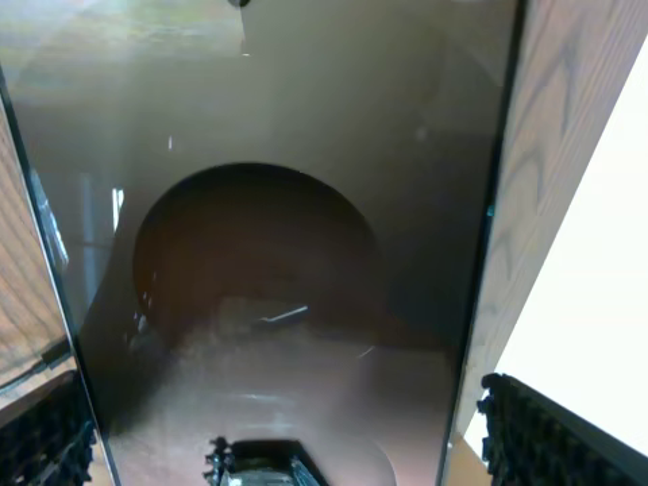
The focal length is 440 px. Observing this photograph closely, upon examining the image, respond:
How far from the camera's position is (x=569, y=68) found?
13.99 inches

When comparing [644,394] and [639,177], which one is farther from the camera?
[644,394]

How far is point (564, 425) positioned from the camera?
0.242 ft

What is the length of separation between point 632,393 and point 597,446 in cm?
61.7

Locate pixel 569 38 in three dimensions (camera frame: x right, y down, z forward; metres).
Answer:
(0.182, -0.153, 0.333)

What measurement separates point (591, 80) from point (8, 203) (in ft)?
1.44

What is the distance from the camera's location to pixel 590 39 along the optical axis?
1.142 ft

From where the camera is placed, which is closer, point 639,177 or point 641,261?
point 639,177

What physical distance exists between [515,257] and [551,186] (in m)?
0.10

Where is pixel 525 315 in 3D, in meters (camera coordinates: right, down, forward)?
(0.302, 0.108, 0.671)

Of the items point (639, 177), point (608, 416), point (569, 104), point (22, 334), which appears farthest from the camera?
point (608, 416)

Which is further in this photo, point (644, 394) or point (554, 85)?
point (644, 394)

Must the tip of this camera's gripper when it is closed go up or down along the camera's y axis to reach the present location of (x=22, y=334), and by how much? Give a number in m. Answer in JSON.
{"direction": "down", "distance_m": 0.020}

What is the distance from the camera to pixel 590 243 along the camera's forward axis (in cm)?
52.6

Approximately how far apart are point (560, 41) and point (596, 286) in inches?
13.04

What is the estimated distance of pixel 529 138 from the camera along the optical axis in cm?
39.2

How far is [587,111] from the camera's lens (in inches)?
16.25

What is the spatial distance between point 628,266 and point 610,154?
12.8 centimetres

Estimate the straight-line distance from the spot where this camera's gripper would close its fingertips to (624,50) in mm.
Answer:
433

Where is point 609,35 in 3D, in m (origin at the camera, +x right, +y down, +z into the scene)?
(0.226, -0.165, 0.357)

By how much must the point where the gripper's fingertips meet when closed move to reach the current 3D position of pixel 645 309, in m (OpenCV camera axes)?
(0.361, 0.040, 0.404)

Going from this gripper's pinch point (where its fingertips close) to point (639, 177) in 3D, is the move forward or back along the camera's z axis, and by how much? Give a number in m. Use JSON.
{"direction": "forward", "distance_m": 0.353}

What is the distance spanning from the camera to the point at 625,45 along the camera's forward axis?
1.234ft

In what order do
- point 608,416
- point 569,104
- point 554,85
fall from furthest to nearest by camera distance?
point 608,416 → point 569,104 → point 554,85

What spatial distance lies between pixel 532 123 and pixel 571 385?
1.456 ft

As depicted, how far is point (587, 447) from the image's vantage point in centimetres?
6.8

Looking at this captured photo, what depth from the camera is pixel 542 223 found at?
51.6 cm
